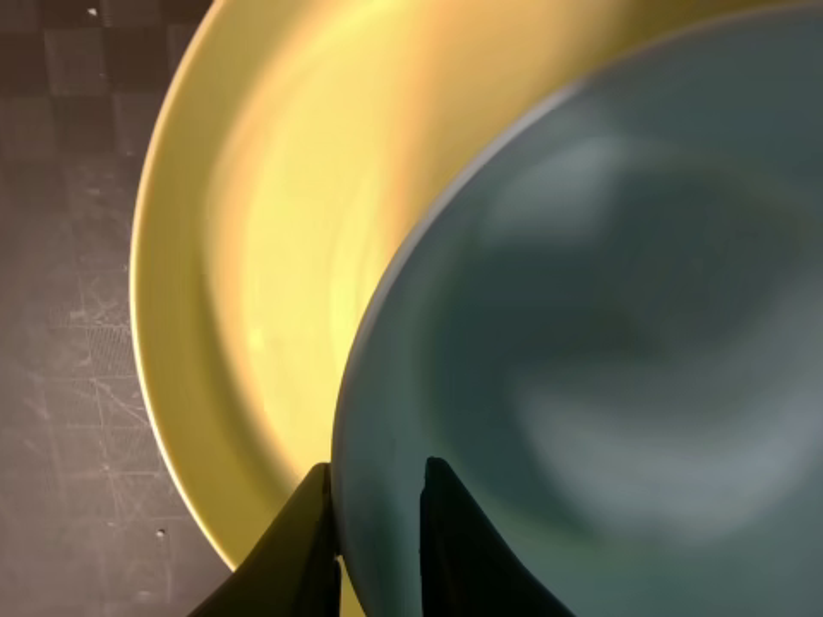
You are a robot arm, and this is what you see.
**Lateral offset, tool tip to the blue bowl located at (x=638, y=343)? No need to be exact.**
Just about 6 cm to the right.

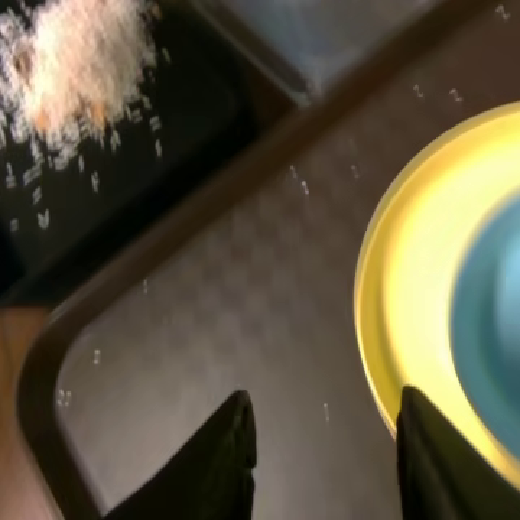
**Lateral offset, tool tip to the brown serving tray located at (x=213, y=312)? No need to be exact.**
Just about 5 cm to the left.

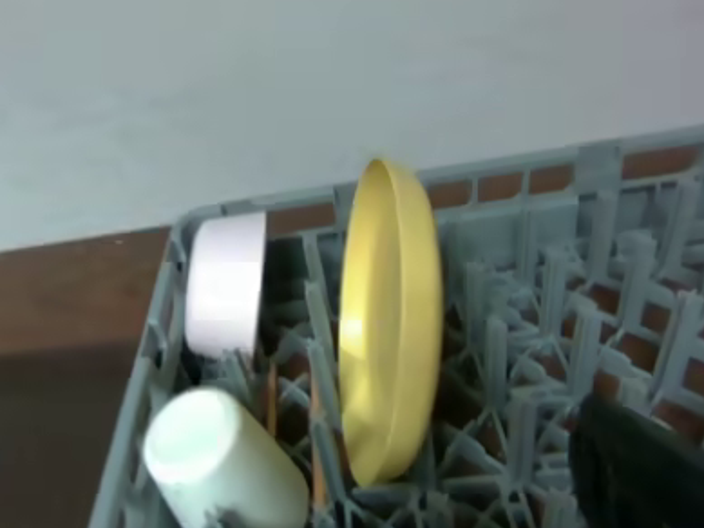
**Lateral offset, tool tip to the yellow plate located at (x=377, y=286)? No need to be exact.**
Just about 7 cm to the right.

